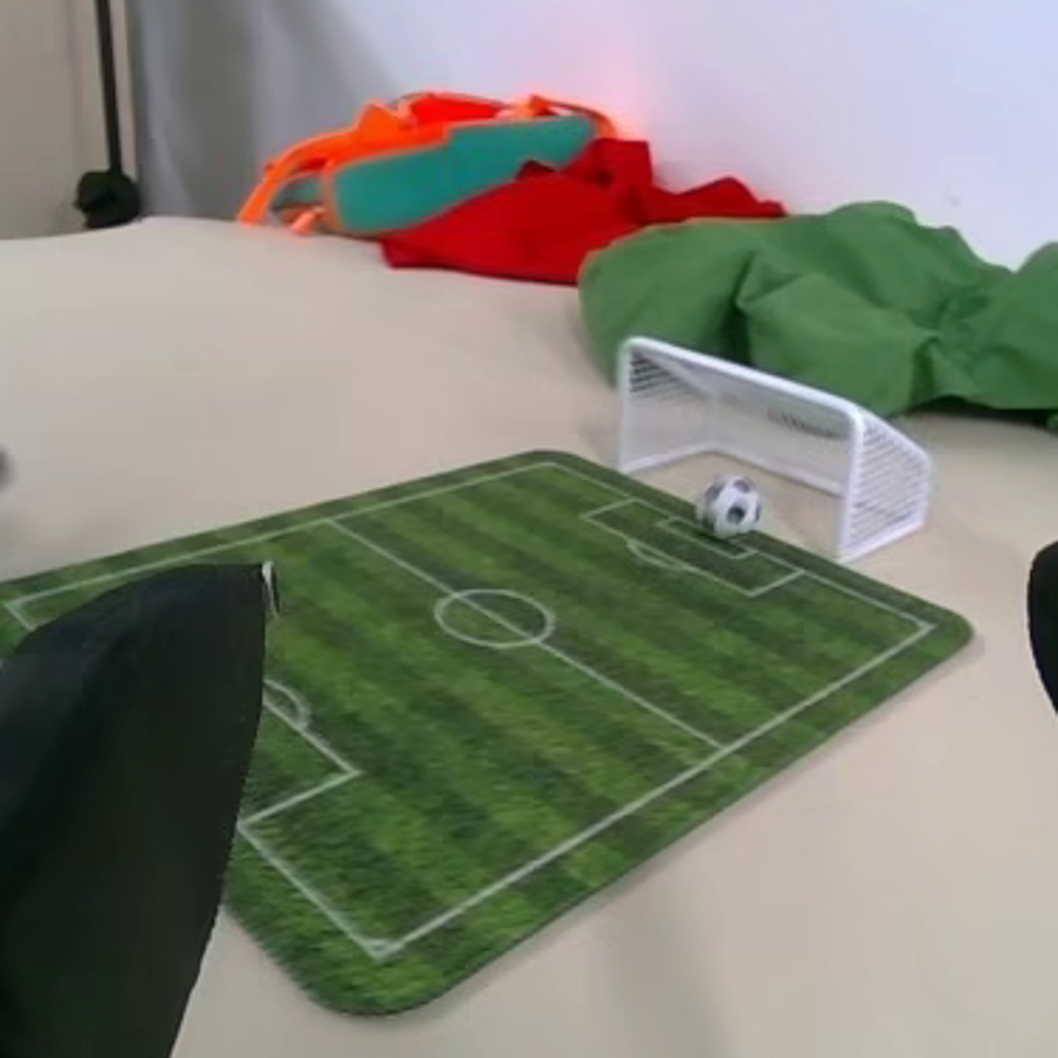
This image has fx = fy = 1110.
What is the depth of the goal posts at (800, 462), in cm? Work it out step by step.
True span ≈ 12.5 cm
Edge pixels: (619, 387), (924, 514)
Apparent span = √((924 − 619)² + (514 − 387)²) = 330 px
Distance = focal length × true span / apparent span = 1110 × 12.5 / 330 = 42.0 cm
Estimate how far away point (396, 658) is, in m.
0.302
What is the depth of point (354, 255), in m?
0.860
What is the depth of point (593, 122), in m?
0.968
